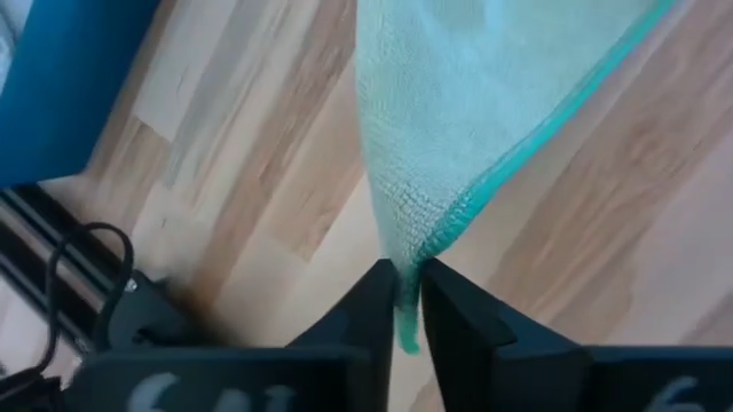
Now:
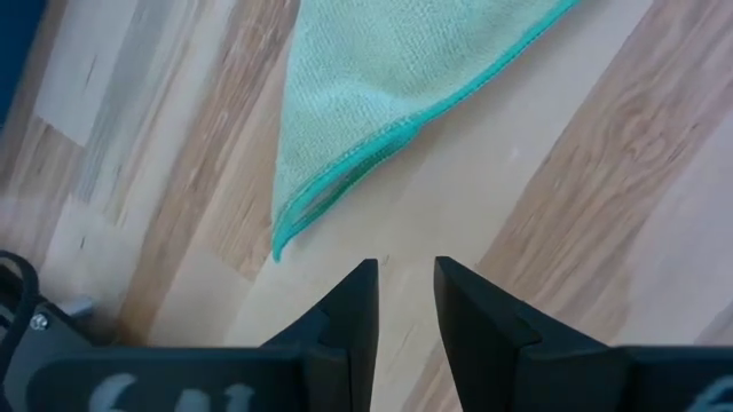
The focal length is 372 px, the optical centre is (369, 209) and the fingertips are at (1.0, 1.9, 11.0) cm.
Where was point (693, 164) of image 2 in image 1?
[694, 177]
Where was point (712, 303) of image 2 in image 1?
[705, 299]
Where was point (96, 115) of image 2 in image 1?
[184, 115]
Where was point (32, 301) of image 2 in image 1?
[128, 271]
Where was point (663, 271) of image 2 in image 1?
[664, 270]
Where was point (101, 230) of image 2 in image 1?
[180, 212]
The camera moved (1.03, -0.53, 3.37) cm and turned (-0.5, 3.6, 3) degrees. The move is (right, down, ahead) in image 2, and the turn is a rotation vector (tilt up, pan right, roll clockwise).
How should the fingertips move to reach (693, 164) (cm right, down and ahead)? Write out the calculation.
Same point in image 1: (694, 177)
Lens distortion: small
With the camera's turn undone = (694, 177) rotated by (0.5, -3.6, -3) degrees = (653, 160)
Disparity in x = 653 − 693 = -40 px
Pixels from centre = 653 − 369 = 284 px
Depth = (focal length × move right − pixels from centre × move ahead) ÷ disparity = (372 × 1.03 − 284 × 3.37) ÷ (-40) = (383.16 − 957.08) ÷ (-40) = -573.92 ÷ (-40) = 14.3 cm
Right of the camera ≈ 12.6 cm
Down from the camera ≈ -1.8 cm
From the fingertips = (right, down, depth) − fingertips = (12.6, -1.8, 14.3) − (1.0, 1.9, 11.0) = (11.6, -3.7, 3.3) cm
Would the fingertips close on that exact spot? no
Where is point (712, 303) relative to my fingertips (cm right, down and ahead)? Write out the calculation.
Same point in image 1: (705, 299)
Lens distortion: small
With the camera's turn undone = (705, 299) rotated by (0.5, -3.6, -3) degrees = (668, 275)
Disparity in x = 668 − 712 = -44 px
Pixels from centre = 668 − 369 = 299 px
Depth = (focal length × move right − pixels from centre × move ahead) ÷ disparity = (372 × 1.03 − 299 × 3.37) ÷ (-44) = (383.16 − 1007.63) ÷ (-44) = -624.47 ÷ (-44) = 14.2 cm
Right of the camera ≈ 13.3 cm
Down from the camera ≈ 3.6 cm
From the fingertips = (right, down, depth) − fingertips = (13.3, 3.6, 14.2) − (1.0, 1.9, 11.0) = (12.3, 1.7, 3.2) cm
Would the fingertips close on that exact spot? no
